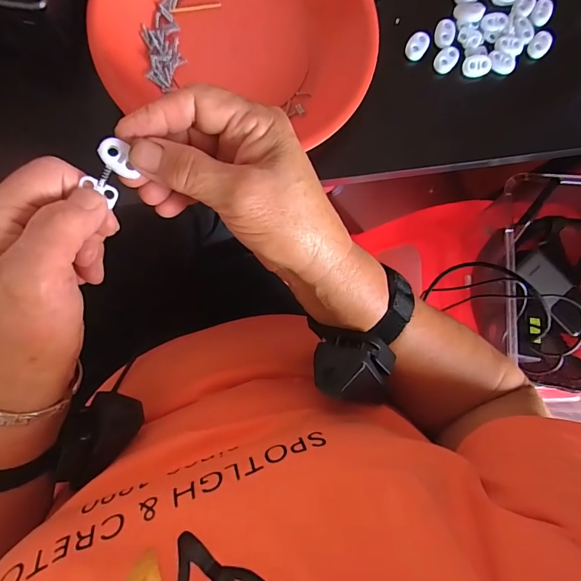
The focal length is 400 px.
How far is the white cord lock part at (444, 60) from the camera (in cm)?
31.1
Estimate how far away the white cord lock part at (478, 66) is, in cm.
31.2
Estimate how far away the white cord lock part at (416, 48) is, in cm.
30.9
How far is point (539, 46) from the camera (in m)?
0.31
